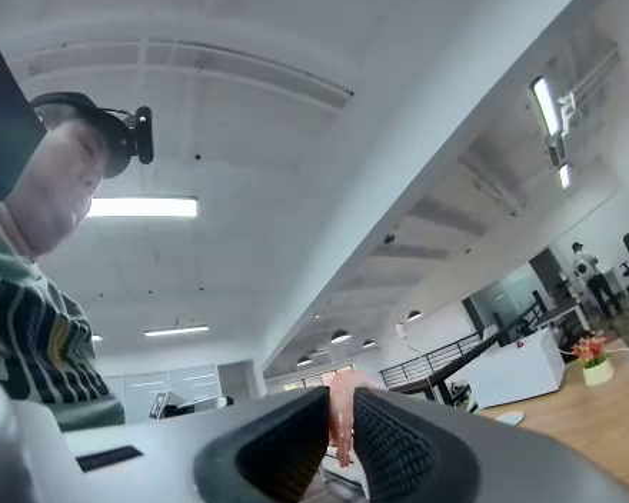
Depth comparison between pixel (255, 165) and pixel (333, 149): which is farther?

pixel (255, 165)

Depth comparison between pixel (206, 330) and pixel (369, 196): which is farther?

pixel (206, 330)

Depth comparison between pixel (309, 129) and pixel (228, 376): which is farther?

pixel (228, 376)

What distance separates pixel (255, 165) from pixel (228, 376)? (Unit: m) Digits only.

4.9

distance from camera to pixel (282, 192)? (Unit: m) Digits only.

3.1

